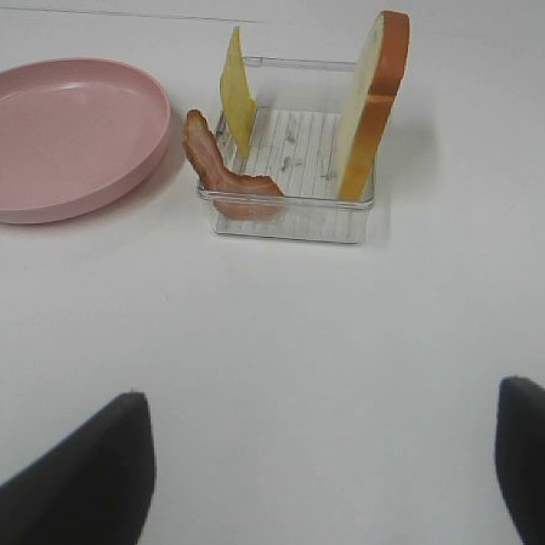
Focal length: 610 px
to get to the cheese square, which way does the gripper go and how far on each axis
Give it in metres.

0.058 to the left, 0.018 up, 0.445 forward

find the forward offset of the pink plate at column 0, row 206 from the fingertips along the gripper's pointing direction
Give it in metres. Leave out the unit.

0.374

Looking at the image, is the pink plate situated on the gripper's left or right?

left

